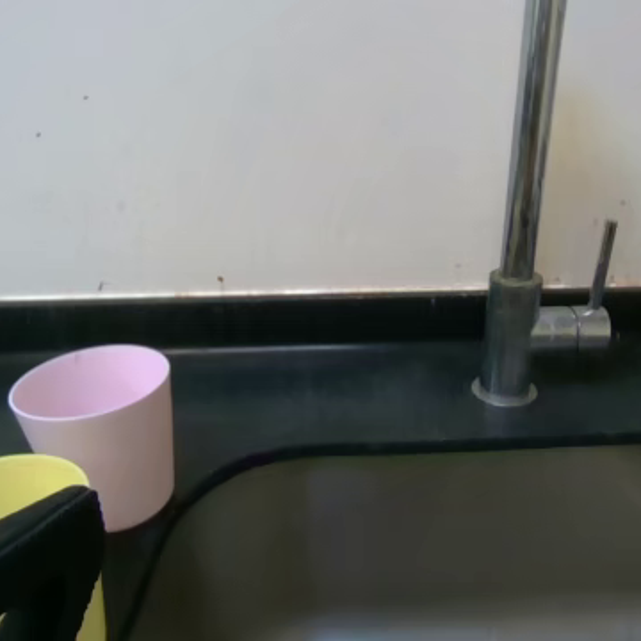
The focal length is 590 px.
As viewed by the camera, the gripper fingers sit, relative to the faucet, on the left.
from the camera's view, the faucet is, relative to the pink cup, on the right.
